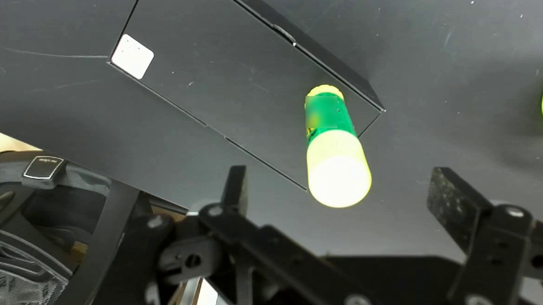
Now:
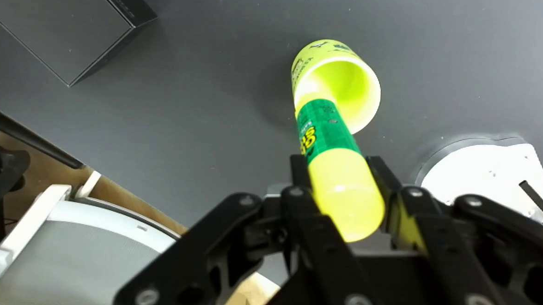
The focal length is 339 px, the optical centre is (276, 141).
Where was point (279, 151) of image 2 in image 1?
[524, 197]
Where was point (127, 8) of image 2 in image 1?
[365, 92]
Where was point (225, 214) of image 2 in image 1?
on the gripper
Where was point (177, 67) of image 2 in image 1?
[392, 132]
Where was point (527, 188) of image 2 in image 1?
out of view
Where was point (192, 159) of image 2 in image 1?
[411, 227]
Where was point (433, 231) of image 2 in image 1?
on the gripper
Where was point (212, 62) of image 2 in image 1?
[435, 117]
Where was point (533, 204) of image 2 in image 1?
out of view
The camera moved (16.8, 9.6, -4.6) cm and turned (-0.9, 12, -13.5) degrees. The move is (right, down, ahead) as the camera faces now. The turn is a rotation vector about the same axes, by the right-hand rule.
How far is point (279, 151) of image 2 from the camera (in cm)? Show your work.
Match in image 1: (524, 197)
Lens distortion: small
With the camera's turn undone = (524, 197) rotated by (0.9, -12, 13.5) degrees = (412, 228)
Disparity in x = 412 - 279 = 133 px
Pixels from centre = 412 - 276 = 136 px
Depth = (focal length × move right - pixels from centre × move ahead) / disparity = (339 × 16.8 - 136 × (-4.6)) / 133 = (5695.2 - (-625.6)) / 133 = 6320.8 / 133 = 47.5 cm
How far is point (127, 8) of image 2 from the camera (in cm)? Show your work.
Match in image 1: (365, 92)
Lens distortion: small
With the camera's turn undone = (365, 92) rotated by (0.9, -12, 13.5) degrees = (302, 102)
Disparity in x = 302 - 127 = 175 px
Pixels from centre = 302 - 276 = 26 px
Depth = (focal length × move right - pixels from centre × move ahead) / disparity = (339 × 16.8 - 26 × (-4.6)) / 175 = (5695.2 - (-119.6)) / 175 = 5814.8 / 175 = 33.2 cm
